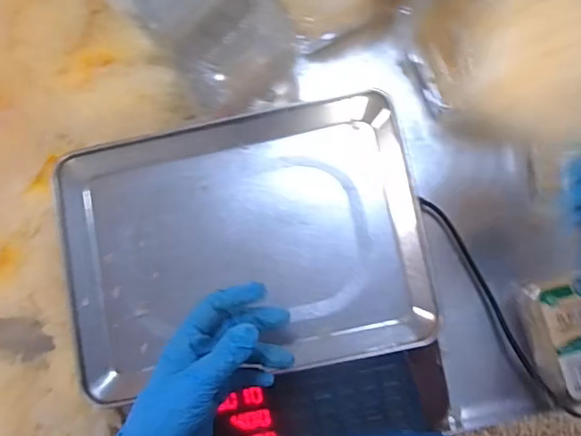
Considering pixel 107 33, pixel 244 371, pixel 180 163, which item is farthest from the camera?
pixel 107 33

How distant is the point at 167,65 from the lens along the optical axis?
2.042 ft

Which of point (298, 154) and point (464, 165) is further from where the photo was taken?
point (464, 165)

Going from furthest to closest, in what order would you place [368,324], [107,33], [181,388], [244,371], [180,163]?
[107,33]
[180,163]
[368,324]
[244,371]
[181,388]

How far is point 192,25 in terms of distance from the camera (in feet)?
2.012

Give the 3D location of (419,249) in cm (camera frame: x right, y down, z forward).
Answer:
(11.5, 2.8, 48.8)

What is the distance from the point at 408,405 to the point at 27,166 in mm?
467

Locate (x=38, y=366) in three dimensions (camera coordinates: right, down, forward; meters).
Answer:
(-0.266, 0.157, 0.599)

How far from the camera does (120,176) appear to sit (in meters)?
0.543

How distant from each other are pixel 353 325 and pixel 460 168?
0.767ft

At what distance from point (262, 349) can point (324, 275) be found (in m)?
0.105

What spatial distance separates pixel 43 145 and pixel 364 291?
378mm

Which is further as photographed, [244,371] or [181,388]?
[244,371]

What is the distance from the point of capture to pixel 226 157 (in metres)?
0.536

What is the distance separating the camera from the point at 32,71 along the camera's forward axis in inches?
23.28

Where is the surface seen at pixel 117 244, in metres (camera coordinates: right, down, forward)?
(-0.163, 0.025, 0.531)

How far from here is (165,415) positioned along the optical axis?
0.376 metres

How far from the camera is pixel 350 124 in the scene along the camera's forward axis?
1.717ft

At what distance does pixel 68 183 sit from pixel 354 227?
10.69 inches

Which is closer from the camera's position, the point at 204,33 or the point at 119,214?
the point at 119,214

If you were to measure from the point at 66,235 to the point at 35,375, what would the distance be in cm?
17.2

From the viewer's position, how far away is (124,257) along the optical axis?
529mm

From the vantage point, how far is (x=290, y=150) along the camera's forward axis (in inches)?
20.90
